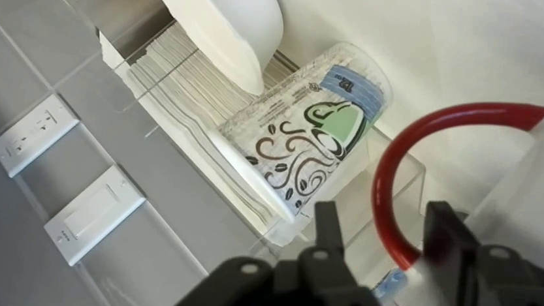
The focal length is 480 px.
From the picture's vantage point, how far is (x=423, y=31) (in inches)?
9.71

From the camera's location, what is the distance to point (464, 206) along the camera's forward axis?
0.38m

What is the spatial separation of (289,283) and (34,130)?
2.068 feet

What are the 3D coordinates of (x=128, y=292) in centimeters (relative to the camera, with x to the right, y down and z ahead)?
(-15.7, 15.5, 53.2)

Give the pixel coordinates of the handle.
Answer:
(390,176)

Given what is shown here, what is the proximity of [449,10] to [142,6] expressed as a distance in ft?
1.24

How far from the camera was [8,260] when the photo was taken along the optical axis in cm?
58.2

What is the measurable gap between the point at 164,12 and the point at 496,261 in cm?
47.8

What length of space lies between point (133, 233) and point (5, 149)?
0.770ft

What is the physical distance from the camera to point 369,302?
0.10m

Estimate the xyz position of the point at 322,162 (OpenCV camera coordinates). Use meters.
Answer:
(0.034, 0.007, 0.318)

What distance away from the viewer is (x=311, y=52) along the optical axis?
0.39 metres

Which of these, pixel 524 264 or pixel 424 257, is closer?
pixel 524 264

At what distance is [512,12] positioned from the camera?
188 mm

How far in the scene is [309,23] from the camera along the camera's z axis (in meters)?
0.35

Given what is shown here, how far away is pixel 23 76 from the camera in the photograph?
2.321ft

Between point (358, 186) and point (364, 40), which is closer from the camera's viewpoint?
point (364, 40)
